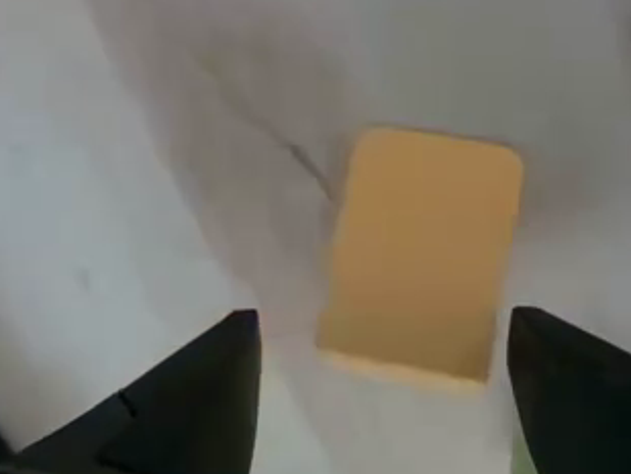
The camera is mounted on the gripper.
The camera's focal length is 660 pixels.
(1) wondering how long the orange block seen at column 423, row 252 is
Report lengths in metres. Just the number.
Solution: 0.046
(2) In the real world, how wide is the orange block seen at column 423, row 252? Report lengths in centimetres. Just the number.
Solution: 3.2
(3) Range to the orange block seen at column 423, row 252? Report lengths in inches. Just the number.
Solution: 4.8
